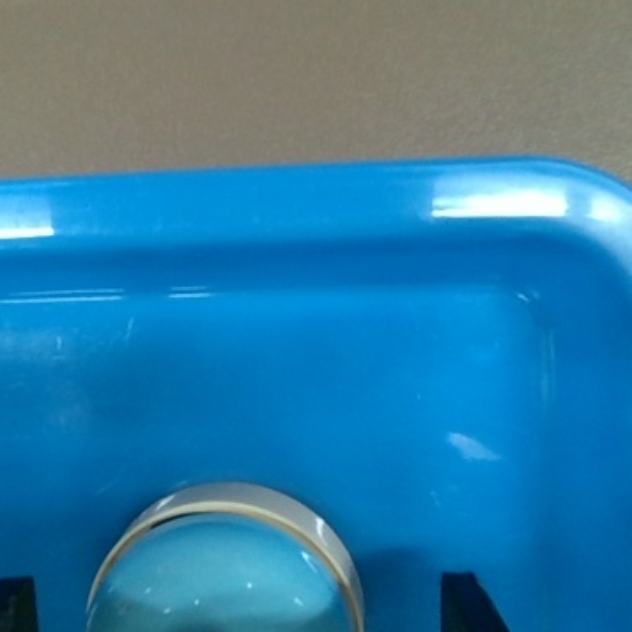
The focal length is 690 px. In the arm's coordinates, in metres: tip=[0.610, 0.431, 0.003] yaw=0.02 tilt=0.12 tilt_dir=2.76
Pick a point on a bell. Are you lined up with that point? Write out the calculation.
Bell: pixel (223, 625)
Spot straight below the gripper: (238, 586)
Error right in the image ≈ 0.001 m
Error up in the image ≈ 0.005 m (as if seen from straight overhead; perspective puts the point's pixel below the landing spot)
Image right, in the arm's axes = (cos(yaw), sin(yaw)) = (cos(0.02), sin(0.02)) = (1.000, 0.020)
Image up, in the arm's axes = (-sin(yaw), cos(yaw)) = (-0.020, 1.000)
Move = error right × image right + error up × image up = 0.001 × (1.000, 0.020) + 0.005 × (-0.020, 1.000) = (0.001, 0.005) m
Target = tip + move = (0.610, 0.431) + (0.001, 0.005) = (0.611, 0.436) m
Length of the move = √(0.001² + 0.005²) = 0.005 m
Lined up (within 0.02 m)? 0.005 < 0.02, so yes
